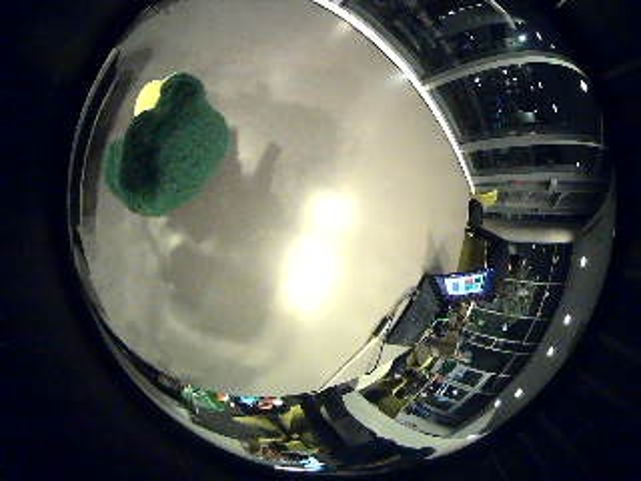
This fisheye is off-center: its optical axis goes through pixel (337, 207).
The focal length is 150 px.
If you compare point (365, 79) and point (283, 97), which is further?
point (365, 79)

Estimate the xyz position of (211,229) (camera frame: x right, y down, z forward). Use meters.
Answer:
(-0.151, 0.033, 0.140)

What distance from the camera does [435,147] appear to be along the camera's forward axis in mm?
455

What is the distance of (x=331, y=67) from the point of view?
8.72 inches

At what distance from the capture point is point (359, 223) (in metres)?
0.266

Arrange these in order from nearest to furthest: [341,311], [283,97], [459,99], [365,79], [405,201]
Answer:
1. [283,97]
2. [341,311]
3. [365,79]
4. [405,201]
5. [459,99]

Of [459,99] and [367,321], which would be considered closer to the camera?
[367,321]

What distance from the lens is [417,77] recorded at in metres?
1.226

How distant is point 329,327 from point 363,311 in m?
0.086

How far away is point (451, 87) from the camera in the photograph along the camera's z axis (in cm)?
181.5

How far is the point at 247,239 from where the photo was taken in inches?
6.49

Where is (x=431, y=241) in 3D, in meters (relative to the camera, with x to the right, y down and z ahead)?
(0.309, 0.136, 0.450)

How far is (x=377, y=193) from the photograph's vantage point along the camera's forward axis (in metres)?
0.291

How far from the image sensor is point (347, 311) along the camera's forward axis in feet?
0.833

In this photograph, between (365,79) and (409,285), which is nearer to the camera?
(365,79)

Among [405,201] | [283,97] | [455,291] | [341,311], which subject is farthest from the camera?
[455,291]

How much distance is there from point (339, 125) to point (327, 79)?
0.092 meters

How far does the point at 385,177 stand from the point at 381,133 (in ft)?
0.309

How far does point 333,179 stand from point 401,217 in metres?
0.202

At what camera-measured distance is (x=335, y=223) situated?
0.778ft

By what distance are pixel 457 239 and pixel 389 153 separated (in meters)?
0.689

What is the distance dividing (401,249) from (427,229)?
0.149 m

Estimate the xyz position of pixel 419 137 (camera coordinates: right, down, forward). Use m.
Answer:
(0.233, -0.187, 0.389)
